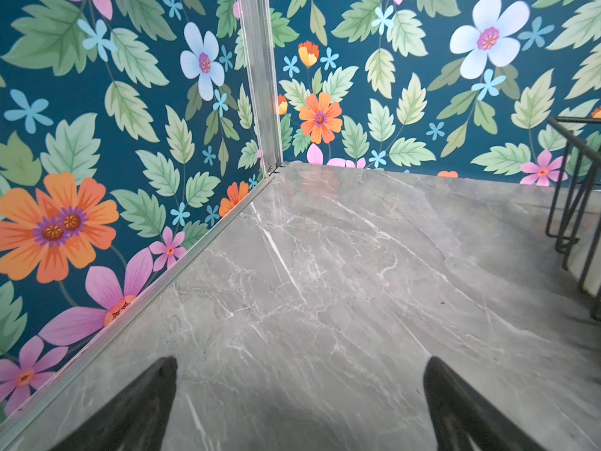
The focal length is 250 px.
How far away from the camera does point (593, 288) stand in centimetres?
19.2

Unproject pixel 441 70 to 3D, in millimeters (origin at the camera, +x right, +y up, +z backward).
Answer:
(217, 223, -389)

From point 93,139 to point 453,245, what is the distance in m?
0.40

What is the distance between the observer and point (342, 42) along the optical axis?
41.9cm

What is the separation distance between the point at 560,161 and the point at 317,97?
0.40 meters

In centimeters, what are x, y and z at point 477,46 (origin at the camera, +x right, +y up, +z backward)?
(25.3, 23.9, -36.2)

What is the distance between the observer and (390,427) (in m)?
0.16

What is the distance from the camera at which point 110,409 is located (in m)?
0.07

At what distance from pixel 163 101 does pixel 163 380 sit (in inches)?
13.33

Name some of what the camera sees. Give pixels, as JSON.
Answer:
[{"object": "rack wires", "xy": [597, 164]}]

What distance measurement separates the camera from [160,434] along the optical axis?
0.08 metres

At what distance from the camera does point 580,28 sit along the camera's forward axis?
32.0 centimetres

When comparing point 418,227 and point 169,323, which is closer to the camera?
point 169,323

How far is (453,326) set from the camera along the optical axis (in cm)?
20.9

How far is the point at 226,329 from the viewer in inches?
8.73

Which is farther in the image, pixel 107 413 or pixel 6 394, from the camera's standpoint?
pixel 6 394

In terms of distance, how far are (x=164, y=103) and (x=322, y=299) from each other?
304mm

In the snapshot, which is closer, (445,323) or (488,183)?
(445,323)
